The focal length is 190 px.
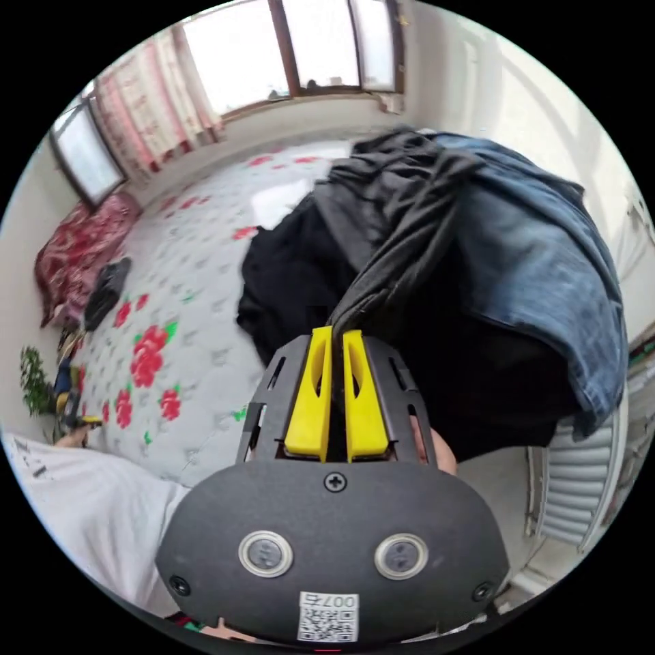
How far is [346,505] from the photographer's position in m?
0.038

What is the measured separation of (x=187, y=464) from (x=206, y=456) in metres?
0.070

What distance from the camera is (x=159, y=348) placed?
451 millimetres

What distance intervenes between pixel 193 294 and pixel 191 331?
14.2 cm

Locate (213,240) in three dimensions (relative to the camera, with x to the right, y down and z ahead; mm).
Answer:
(-459, -376, 629)

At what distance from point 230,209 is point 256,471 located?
1.016 m

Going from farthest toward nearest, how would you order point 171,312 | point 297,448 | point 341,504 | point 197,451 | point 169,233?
point 169,233 → point 171,312 → point 197,451 → point 297,448 → point 341,504

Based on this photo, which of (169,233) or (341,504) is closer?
(341,504)

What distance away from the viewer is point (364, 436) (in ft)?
0.202

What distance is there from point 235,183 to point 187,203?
15.34 inches

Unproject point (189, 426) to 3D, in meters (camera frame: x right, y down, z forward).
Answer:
(-0.330, 0.216, 0.354)

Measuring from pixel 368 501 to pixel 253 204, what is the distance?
96.6 cm

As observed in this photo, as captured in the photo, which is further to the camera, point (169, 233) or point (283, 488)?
point (169, 233)

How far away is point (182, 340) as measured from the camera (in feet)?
1.486

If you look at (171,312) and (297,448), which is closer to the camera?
(297,448)

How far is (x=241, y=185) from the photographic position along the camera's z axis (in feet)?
2.744

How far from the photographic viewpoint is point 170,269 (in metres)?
0.613

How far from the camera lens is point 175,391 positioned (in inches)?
15.48

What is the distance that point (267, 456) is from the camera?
2.18 inches

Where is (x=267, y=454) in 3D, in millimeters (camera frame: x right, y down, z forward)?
(-21, 41, 56)

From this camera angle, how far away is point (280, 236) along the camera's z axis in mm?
388

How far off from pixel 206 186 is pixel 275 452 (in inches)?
67.47

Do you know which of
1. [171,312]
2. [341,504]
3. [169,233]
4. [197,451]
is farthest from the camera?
[169,233]
